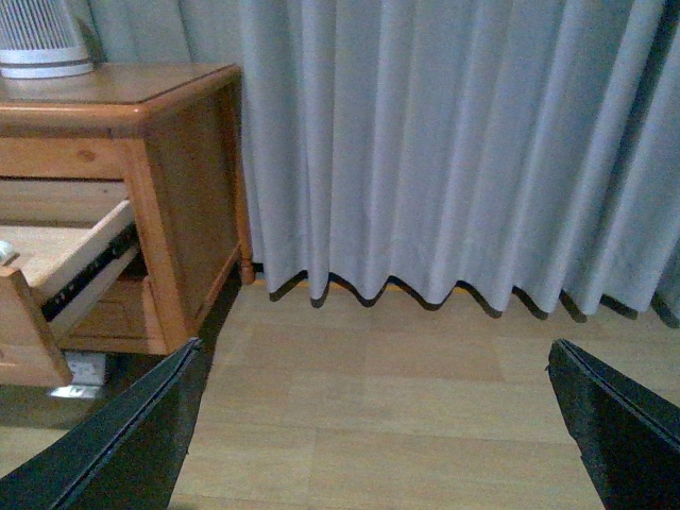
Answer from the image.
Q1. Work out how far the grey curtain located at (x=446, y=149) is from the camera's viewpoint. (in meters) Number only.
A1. 0.800

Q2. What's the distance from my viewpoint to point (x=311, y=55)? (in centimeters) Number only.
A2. 71.0

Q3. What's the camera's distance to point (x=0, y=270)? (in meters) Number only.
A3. 0.361

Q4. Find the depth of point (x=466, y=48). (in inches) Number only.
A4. 27.7

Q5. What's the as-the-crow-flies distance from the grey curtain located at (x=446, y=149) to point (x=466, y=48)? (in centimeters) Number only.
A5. 17.4

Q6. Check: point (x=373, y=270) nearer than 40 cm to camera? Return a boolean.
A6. False

